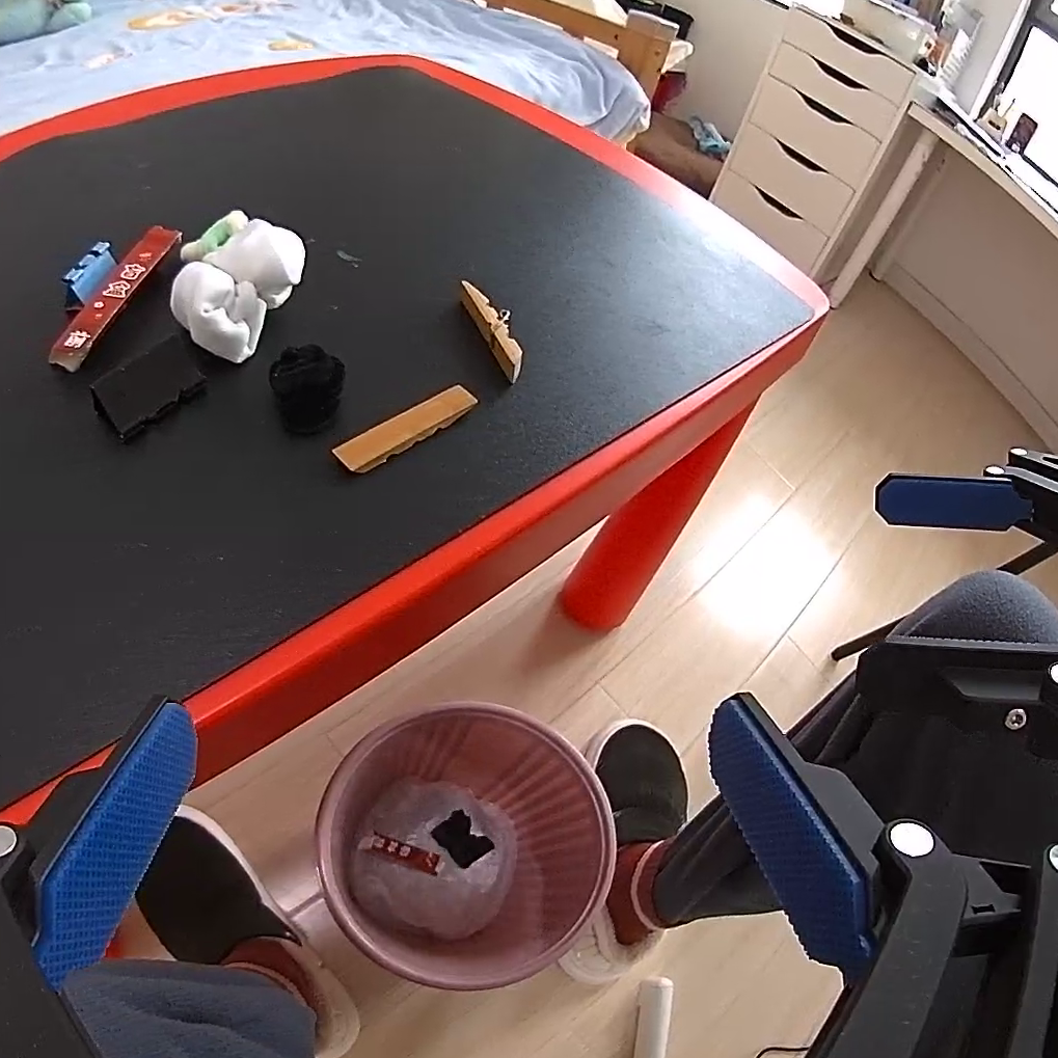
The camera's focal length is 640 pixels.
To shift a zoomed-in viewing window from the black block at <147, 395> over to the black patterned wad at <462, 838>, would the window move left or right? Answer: right
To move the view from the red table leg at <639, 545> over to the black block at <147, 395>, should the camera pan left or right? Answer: left
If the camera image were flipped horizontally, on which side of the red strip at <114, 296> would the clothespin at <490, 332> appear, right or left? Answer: left
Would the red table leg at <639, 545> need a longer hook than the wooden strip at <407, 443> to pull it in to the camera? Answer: yes
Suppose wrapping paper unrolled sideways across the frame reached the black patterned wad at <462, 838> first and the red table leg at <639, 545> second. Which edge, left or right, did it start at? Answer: left
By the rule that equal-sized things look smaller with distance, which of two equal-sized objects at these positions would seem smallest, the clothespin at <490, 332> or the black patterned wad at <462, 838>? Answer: the black patterned wad
